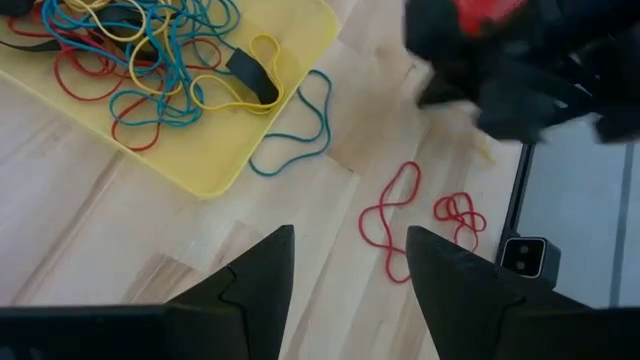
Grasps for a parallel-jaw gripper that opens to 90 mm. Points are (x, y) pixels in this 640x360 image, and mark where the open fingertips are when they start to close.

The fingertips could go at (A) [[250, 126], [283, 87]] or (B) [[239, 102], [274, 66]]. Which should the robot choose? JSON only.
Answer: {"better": "B", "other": "slips"}

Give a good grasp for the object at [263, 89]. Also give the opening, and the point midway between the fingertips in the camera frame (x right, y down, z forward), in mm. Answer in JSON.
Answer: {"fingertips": [[236, 43], [268, 122]], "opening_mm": 78, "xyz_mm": [-63, -90, 289]}

